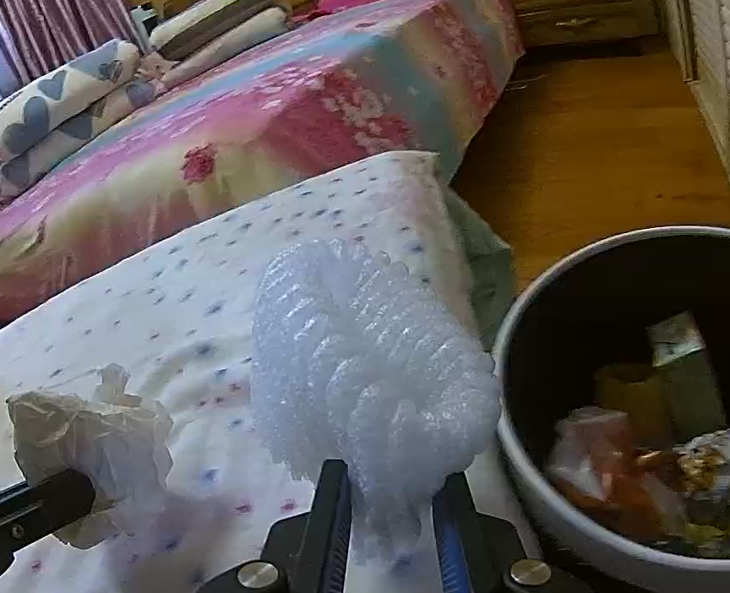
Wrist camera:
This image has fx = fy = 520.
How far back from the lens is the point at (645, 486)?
About 0.196 meters from the camera.
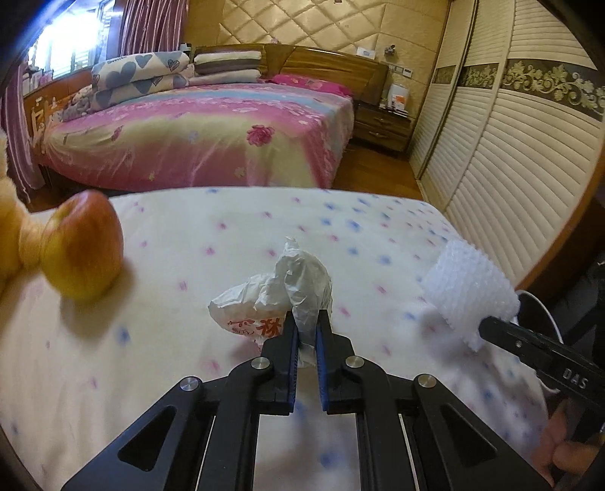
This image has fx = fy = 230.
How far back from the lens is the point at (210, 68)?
About 1.112 meters from the camera.
